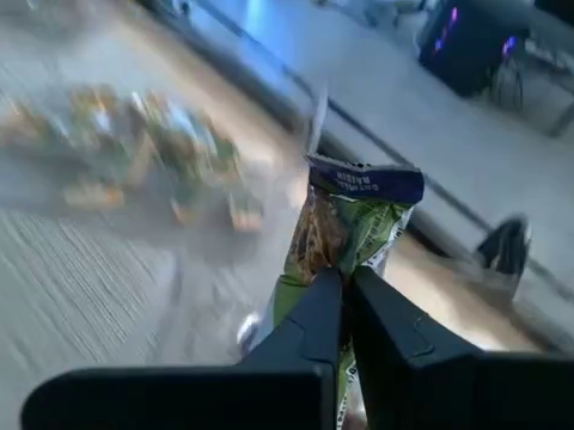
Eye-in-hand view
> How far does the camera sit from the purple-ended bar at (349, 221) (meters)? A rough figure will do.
0.11
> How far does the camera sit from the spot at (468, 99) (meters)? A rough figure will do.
2.69
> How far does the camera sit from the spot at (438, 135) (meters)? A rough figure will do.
2.29
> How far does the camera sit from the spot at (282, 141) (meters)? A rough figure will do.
0.41
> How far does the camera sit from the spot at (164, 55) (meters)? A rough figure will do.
0.46
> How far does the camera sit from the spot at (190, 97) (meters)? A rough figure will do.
0.42
